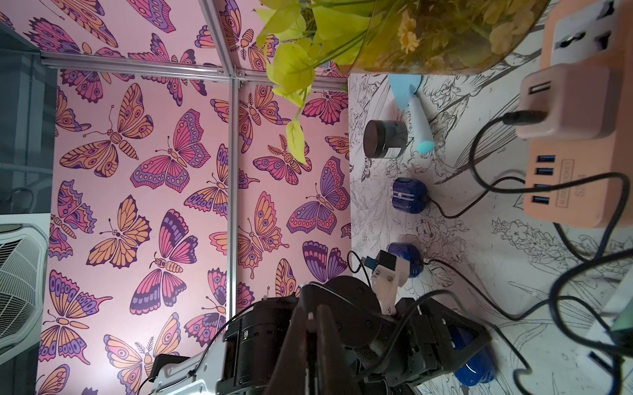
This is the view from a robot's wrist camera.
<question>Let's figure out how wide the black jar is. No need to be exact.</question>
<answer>That'd be about 3 inches.</answer>
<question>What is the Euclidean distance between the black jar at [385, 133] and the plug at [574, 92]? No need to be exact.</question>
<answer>I get 11 inches.</answer>
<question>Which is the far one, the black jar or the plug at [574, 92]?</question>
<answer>The black jar.</answer>
